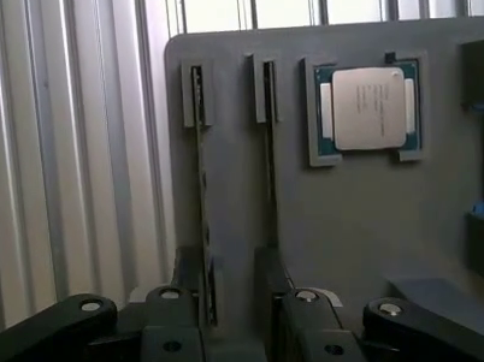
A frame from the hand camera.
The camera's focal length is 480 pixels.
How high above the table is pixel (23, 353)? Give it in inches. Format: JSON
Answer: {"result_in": 7.3}
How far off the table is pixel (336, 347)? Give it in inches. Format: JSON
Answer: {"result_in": 7.3}
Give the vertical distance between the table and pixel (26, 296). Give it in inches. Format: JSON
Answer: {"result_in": 0.0}
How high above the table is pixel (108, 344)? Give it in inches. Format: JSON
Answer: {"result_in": 6.8}
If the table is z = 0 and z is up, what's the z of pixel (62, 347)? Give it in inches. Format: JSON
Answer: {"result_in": 7.0}
